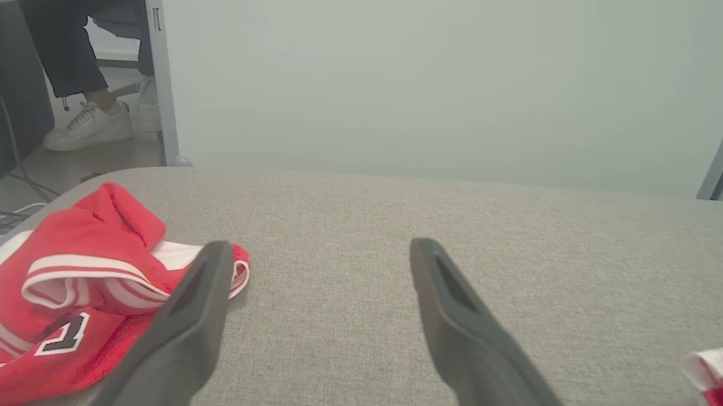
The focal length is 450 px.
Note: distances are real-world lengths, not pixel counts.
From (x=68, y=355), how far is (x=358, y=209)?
0.26m

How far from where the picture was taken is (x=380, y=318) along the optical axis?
0.937ft

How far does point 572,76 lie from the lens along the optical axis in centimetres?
76.4

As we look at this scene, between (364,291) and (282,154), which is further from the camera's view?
(282,154)

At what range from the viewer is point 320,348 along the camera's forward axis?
0.853 feet

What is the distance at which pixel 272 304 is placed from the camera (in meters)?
0.29

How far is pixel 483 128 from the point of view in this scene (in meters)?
0.81

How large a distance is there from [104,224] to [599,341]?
12.06 inches

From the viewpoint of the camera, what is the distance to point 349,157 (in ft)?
2.76

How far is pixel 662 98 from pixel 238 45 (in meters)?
0.71

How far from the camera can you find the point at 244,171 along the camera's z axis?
51.2cm

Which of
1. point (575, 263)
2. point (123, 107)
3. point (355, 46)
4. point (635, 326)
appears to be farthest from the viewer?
point (123, 107)

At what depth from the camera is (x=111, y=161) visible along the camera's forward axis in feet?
4.99

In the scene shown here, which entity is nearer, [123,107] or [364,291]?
[364,291]

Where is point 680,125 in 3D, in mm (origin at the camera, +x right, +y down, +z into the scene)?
(540, -131, 795)

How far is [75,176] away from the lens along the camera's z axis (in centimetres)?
139.3

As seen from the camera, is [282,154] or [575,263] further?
[282,154]

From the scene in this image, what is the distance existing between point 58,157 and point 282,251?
4.947ft

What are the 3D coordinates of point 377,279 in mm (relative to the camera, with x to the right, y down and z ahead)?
(11, 55, 322)

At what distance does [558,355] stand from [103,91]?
1.72m

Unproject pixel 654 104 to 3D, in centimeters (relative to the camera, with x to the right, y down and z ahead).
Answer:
(48.6, -16.4, 78.1)

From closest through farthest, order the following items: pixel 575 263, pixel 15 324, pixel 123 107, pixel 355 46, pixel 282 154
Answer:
pixel 15 324 → pixel 575 263 → pixel 355 46 → pixel 282 154 → pixel 123 107

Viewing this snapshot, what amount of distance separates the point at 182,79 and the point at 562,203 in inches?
25.56
